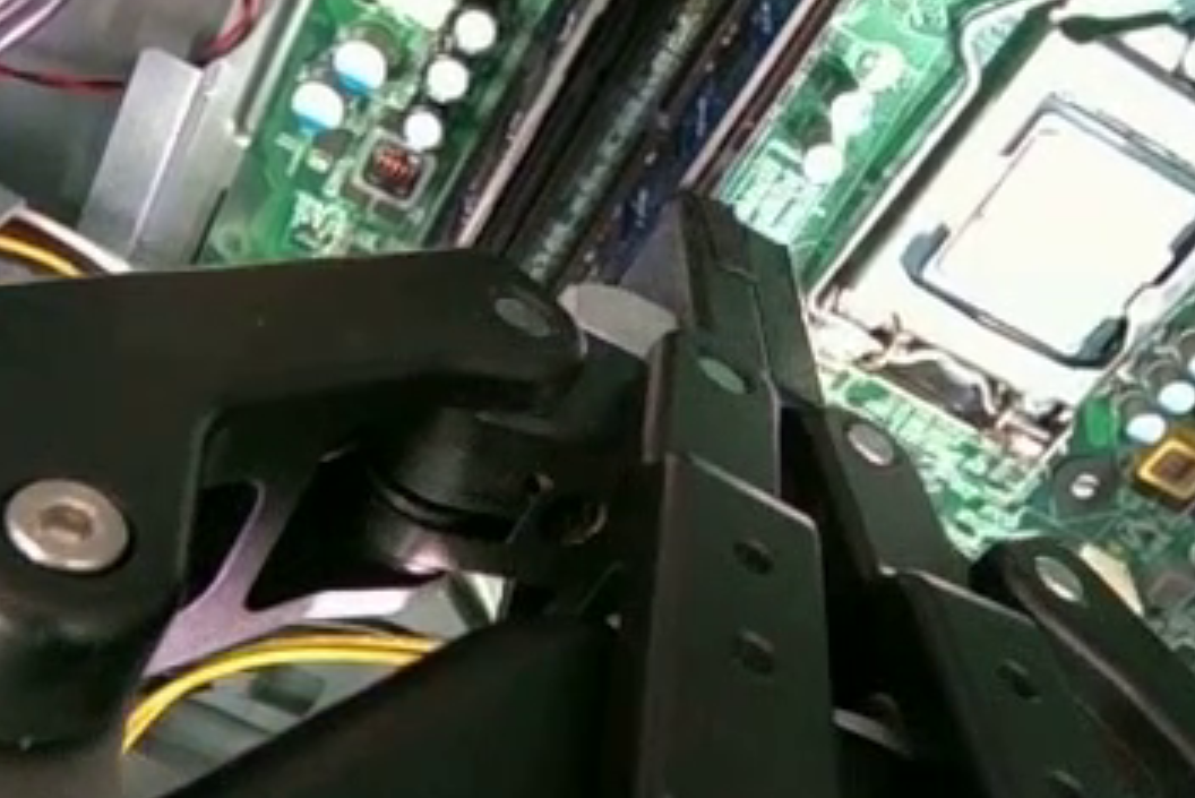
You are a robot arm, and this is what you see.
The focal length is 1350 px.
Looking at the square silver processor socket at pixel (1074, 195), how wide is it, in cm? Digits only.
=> 5.8
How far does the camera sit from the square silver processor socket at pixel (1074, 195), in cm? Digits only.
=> 20.6
